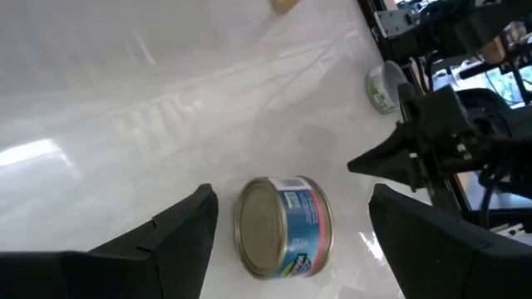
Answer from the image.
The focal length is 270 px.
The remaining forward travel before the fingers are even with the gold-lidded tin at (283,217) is 2.5 inches.
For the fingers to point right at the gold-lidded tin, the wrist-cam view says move down.
